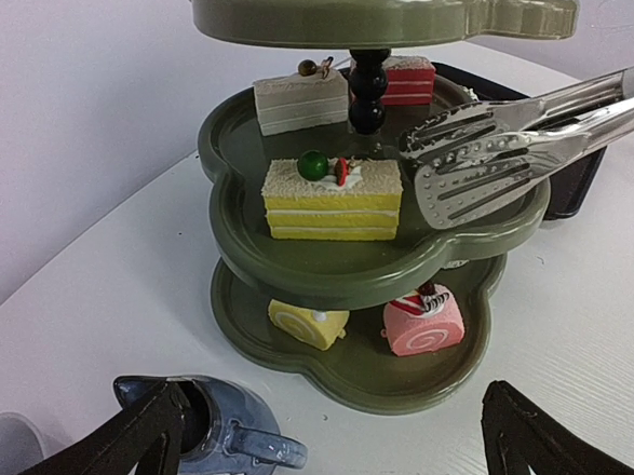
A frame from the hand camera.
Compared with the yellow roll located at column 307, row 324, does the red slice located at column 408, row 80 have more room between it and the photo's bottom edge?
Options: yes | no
yes
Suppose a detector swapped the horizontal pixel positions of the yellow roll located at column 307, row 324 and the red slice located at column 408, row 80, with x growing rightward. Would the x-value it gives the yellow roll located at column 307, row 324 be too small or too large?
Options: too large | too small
too large
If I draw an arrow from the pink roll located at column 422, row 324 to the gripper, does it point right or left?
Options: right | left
left
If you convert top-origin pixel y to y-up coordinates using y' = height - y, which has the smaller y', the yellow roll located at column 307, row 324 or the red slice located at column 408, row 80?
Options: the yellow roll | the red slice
the yellow roll
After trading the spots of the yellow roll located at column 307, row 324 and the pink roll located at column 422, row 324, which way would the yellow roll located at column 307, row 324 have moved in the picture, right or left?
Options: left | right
right
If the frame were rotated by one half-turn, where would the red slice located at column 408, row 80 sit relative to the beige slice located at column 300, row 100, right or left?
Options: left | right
left
